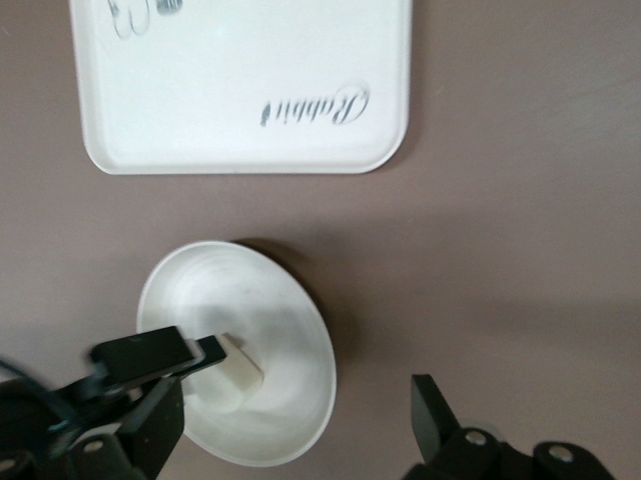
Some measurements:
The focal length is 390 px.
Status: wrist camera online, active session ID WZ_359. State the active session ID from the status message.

The active session ID is WZ_359.

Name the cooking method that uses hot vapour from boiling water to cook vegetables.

Steaming

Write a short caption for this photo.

Robot gripper reaching over a white dish

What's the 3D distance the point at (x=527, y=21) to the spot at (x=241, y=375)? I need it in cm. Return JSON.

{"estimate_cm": 31.5}

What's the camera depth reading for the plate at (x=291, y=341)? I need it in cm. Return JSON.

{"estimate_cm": 31.3}

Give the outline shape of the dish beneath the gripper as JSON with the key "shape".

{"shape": "round"}

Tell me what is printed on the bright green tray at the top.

The tray is white; it says "Rubbish".

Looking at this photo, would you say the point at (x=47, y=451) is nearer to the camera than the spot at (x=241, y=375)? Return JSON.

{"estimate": true}

